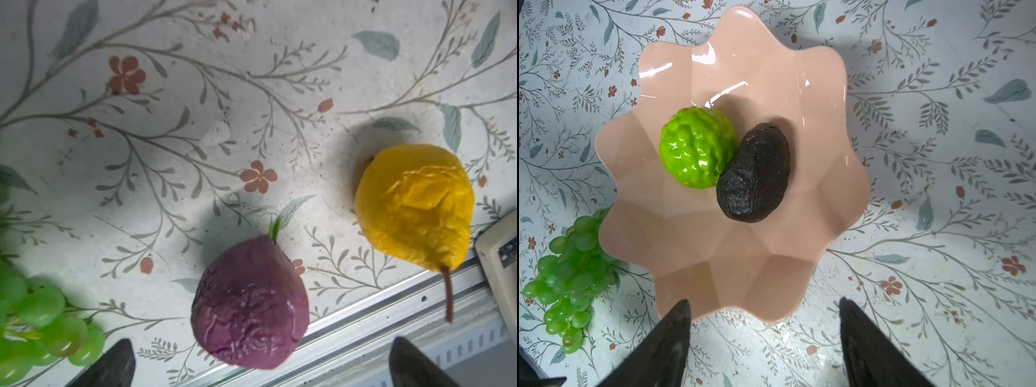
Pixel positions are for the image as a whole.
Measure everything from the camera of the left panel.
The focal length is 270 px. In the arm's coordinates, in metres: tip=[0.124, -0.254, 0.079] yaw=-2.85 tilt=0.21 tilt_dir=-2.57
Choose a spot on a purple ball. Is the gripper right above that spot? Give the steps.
Purple ball: pixel (250, 304)
Where the gripper would land: (249, 314)
Offset right in the image ≈ 0.001 m
Offset up in the image ≈ 0.003 m
Image right, in the arm's axes = (cos(yaw), sin(yaw)) = (cos(-2.85), sin(-2.85)) = (-0.958, -0.287)
Image up, in the arm's axes = (-sin(yaw), cos(yaw)) = (0.287, -0.958)
Move = offset right × image right + offset up × image up = 0.001 × (-0.958, -0.287) + 0.003 × (0.287, -0.958) = (0.000, -0.003) m
New position = tip + move = (0.124, -0.254) + (0.000, -0.003) = (0.124, -0.257) m
Distance to move = √(0.000² + (-0.003)²) = 0.003 m
Lined up (within 0.02 m)? 0.003 < 0.02, so yes
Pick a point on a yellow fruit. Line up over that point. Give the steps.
Yellow fruit: pixel (414, 206)
Where the gripper would land: (249, 314)
Offset right in the image ≈ 0.075 m
Offset up in the image ≈ 0.036 m
Image right, in the arm's axes = (cos(yaw), sin(yaw)) = (cos(-2.85), sin(-2.85)) = (-0.958, -0.287)
Image up, in the arm's axes = (-sin(yaw), cos(yaw)) = (0.287, -0.958)
Move = offset right × image right + offset up × image up = 0.075 × (-0.958, -0.287) + 0.036 × (0.287, -0.958) = (-0.062, -0.056) m
New position = tip + move = (0.124, -0.254) + (-0.062, -0.056) = (0.062, -0.310) m
Distance to move = √((-0.062)² + (-0.056)²) = 0.084 m
Lined up already (within 0.02 m)? 0.084 ≥ 0.02, so no
